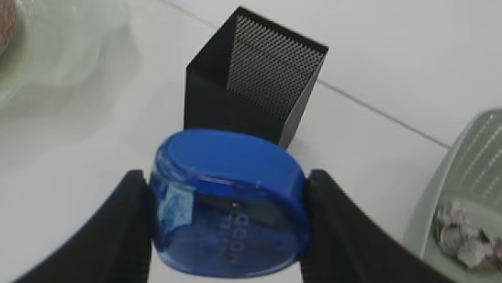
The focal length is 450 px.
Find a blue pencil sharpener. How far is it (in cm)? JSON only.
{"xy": [231, 219], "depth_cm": 10.7}
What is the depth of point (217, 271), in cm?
11.6
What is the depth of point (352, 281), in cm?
7.2
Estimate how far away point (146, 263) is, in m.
0.100
